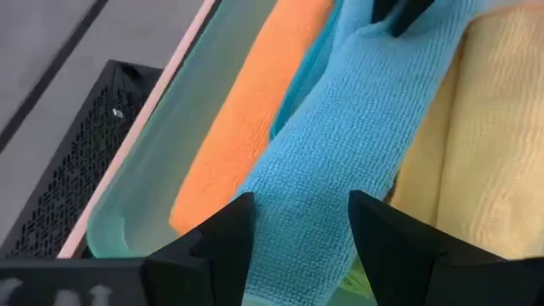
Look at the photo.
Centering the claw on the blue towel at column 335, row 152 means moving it 16 mm to the right and 16 mm up.
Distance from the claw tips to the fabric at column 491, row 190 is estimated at 71 mm.
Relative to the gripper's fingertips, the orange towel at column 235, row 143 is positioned 33 mm to the left, 8 mm up and 54 mm forward.
